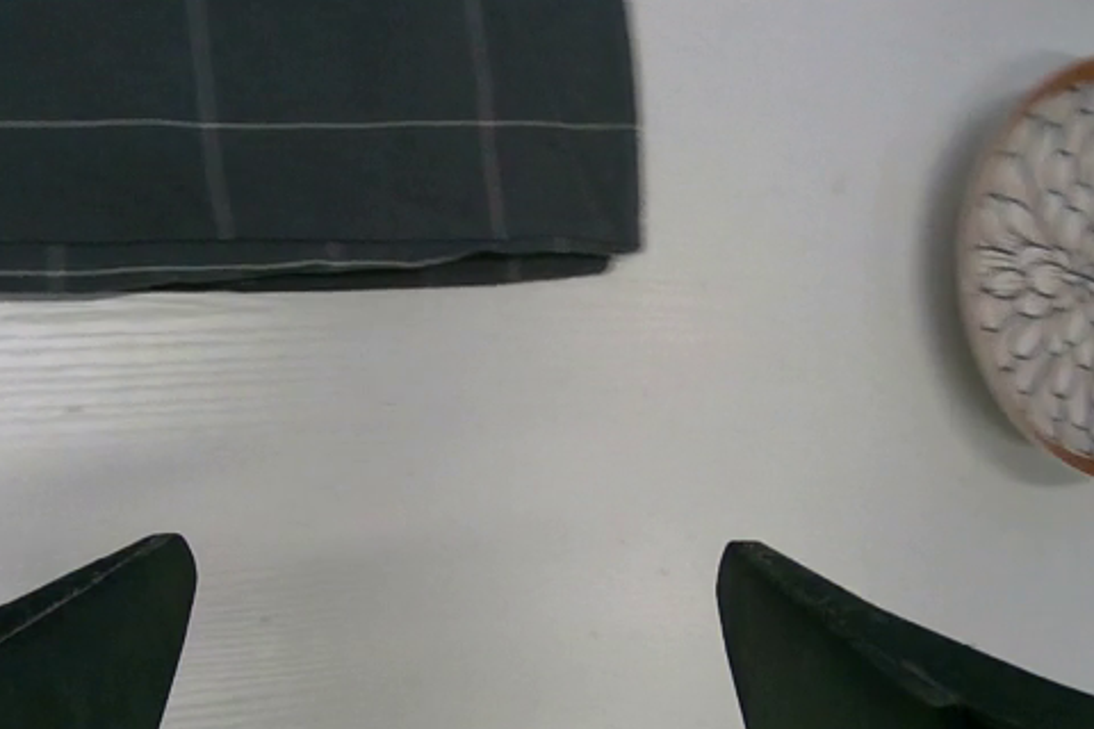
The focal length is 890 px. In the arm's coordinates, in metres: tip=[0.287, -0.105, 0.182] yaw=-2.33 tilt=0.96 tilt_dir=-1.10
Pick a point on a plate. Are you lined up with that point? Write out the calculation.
Plate: at (1092, 244)
Spot straight below the gripper: (260, 502)
Error right in the picture ≈ 0.406 m
Error up in the picture ≈ 0.123 m
Picture right, in the arm's axes = (cos(yaw), sin(yaw)) = (cos(-2.33), sin(-2.33)) = (-0.688, -0.725)
Picture up, in the arm's axes = (-sin(yaw), cos(yaw)) = (0.725, -0.688)
Move = error right × picture right + error up × picture up = 0.406 × (-0.688, -0.725) + 0.123 × (0.725, -0.688) = (-0.190, -0.379) m
Target = tip + move = (0.287, -0.105) + (-0.190, -0.379) = (0.097, -0.484) m
Distance to move = √((-0.190)² + (-0.379)²) = 0.424 m
Lined up (within 0.02 m)? 0.424 ≥ 0.02, so no
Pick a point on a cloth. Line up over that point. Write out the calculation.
Cloth: at (78, 92)
Spot straight below the gripper: (260, 502)
Error right in the picture ≈ -0.058 m
Error up in the picture ≈ 0.126 m
Picture right, in the arm's axes = (cos(yaw), sin(yaw)) = (cos(-2.33), sin(-2.33)) = (-0.688, -0.725)
Picture up, in the arm's axes = (-sin(yaw), cos(yaw)) = (0.725, -0.688)
Move = error right × picture right + error up × picture up = -0.058 × (-0.688, -0.725) + 0.126 × (0.725, -0.688) = (0.131, -0.045) m
Target = tip + move = (0.287, -0.105) + (0.131, -0.045) = (0.418, -0.150) m
Distance to move = √(0.131² + (-0.045)²) = 0.139 m
Lined up before the move (within 0.02 m)? 0.139 ≥ 0.02, so no
